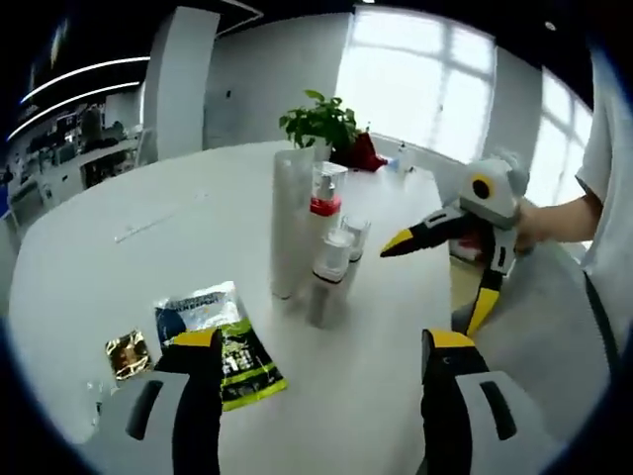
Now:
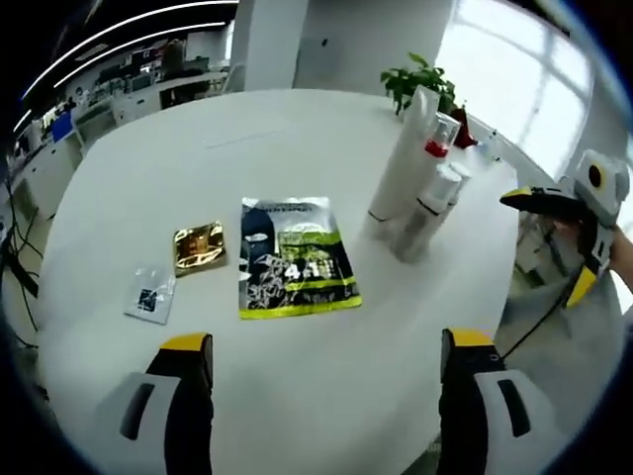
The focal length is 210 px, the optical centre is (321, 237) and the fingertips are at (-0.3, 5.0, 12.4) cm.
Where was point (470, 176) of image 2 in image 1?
[365, 226]
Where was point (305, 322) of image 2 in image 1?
[239, 415]
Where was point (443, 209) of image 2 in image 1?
[344, 273]
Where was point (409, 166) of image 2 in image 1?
[295, 238]
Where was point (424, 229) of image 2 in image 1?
[330, 299]
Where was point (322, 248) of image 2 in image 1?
[236, 339]
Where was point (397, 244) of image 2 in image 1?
[310, 315]
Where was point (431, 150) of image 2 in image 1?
[318, 211]
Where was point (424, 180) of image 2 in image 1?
[315, 249]
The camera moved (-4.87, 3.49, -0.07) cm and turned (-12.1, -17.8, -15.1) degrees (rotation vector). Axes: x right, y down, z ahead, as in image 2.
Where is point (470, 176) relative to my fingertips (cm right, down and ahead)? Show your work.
Same point in image 1: (365, 226)
Lens distortion: too large to triangulate
Depth ≈ 18.1 cm
Right of the camera ≈ 16.4 cm
Down from the camera ≈ -6.7 cm
From the fingertips = (right, down, depth) - fingertips = (16.4, -6.7, 18.1) - (-0.3, 5.0, 12.4) = (16.7, -11.7, 5.7) cm
Is that point where the fingertips would close? no
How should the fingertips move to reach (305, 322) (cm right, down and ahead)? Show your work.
Same point in image 1: (239, 415)
Lens distortion: too large to triangulate
Depth ≈ 18.2 cm
Right of the camera ≈ -1.5 cm
Down from the camera ≈ 7.8 cm
From the fingertips = (right, down, depth) - fingertips = (-1.5, 7.8, 18.2) - (-0.3, 5.0, 12.4) = (-1.2, 2.8, 5.8) cm
Is that point where the fingertips would close? no
